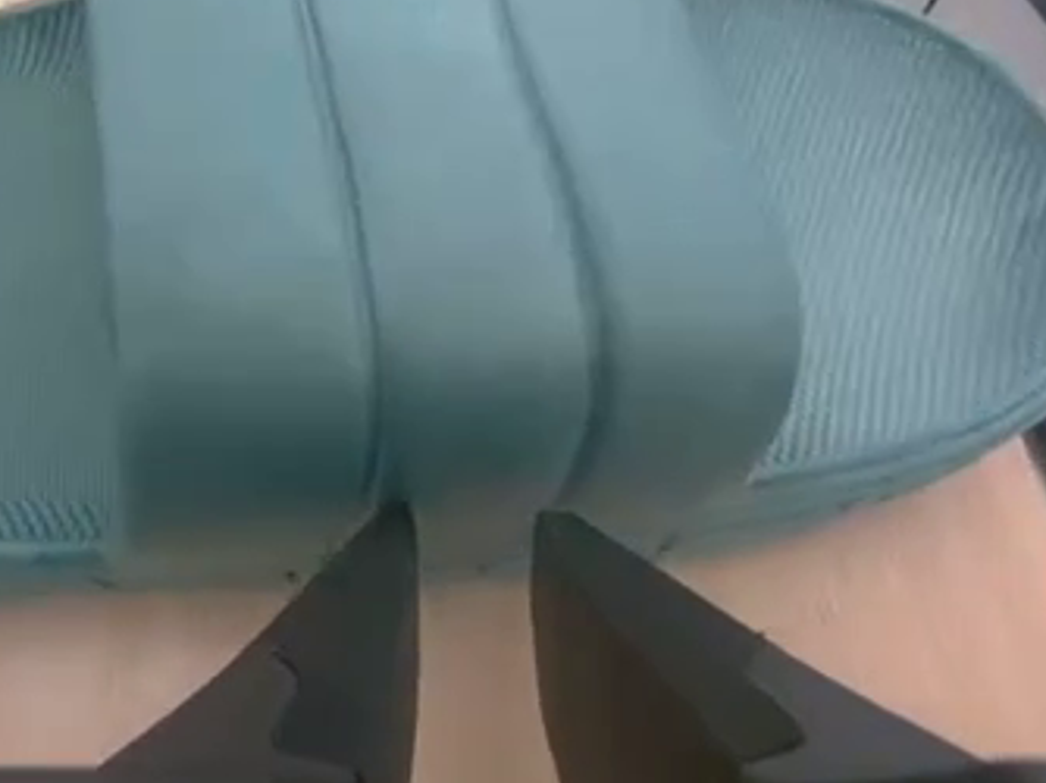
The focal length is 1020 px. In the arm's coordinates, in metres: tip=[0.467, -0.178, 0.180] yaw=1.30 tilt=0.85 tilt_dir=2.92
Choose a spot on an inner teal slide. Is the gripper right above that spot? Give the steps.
Inner teal slide: at (465, 208)
Spot straight below the gripper: (485, 561)
Gap right in the image ≈ -0.001 m
Gap up in the image ≈ 0.031 m
Image right, in the arm's axes = (cos(yaw), sin(yaw)) = (cos(1.30), sin(1.30)) = (0.267, 0.964)
Image up, in the arm's axes = (-sin(yaw), cos(yaw)) = (-0.964, 0.267)
Move = gap right × image right + gap up × image up = -0.001 × (0.267, 0.964) + 0.031 × (-0.964, 0.267) = (-0.030, 0.007) m
Target = tip + move = (0.467, -0.178) + (-0.030, 0.007) = (0.437, -0.171) m
Length of the move = √((-0.030)² + 0.007²) = 0.031 m
Lined up (within 0.02 m)? 0.031 ≥ 0.02, so no
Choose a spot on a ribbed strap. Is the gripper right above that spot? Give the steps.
Ribbed strap: at (455, 314)
Spot straight below the gripper: (485, 561)
Gap right in the image ≈ -0.003 m
Gap up in the image ≈ 0.019 m
Image right, in the arm's axes = (cos(yaw), sin(yaw)) = (cos(1.30), sin(1.30)) = (0.267, 0.964)
Image up, in the arm's axes = (-sin(yaw), cos(yaw)) = (-0.964, 0.267)
Move = gap right × image right + gap up × image up = -0.003 × (0.267, 0.964) + 0.019 × (-0.964, 0.267) = (-0.019, 0.002) m
Target = tip + move = (0.467, -0.178) + (-0.019, 0.002) = (0.448, -0.176) m
Length of the move = √((-0.019)² + 0.002²) = 0.019 m
Lined up (within 0.02 m)? 0.019 < 0.02, so yes
